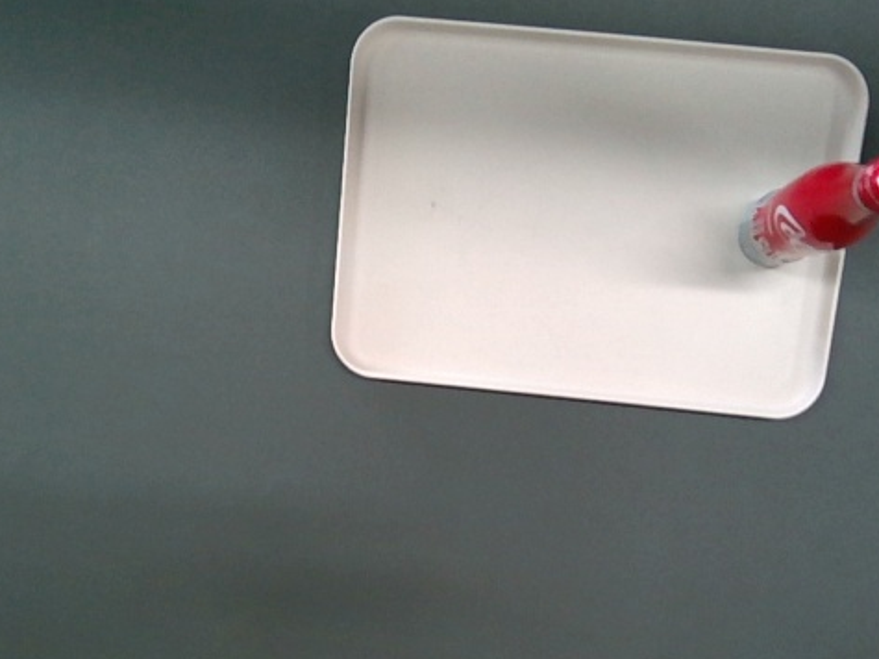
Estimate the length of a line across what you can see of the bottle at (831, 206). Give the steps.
Physical size ≈ 4.9 cm
Edges: (813, 169), (850, 243)
Apparent size = √((850 - 813)² + (243 - 169)²) = 83 px
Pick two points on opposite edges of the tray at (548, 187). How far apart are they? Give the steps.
Physical size ≈ 26.8 cm
Edges: (579, 399), (613, 36)
Apparent size = √((613 - 579)² + (399 - 36)²) = 365 px
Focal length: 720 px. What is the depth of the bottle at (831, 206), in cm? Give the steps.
Distance from the camera = focal length × physical size / apparent size = 720 × 4.9 / 83 = 42.5 cm
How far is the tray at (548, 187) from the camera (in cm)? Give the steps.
Distance from the camera = focal length × physical size / apparent size = 720 × 26.8 / 365 = 52.9 cm
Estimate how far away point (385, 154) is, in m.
0.536
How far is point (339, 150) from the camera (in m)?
0.538
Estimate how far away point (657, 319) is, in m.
0.545
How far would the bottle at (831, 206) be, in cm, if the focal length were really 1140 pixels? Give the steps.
Distance from the camera = focal length × physical size / apparent size = 1140 × 4.9 / 83 = 67.3 cm
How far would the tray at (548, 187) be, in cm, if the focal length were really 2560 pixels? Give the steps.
Distance from the camera = focal length × physical size / apparent size = 2560 × 26.8 / 365 = 188.0 cm
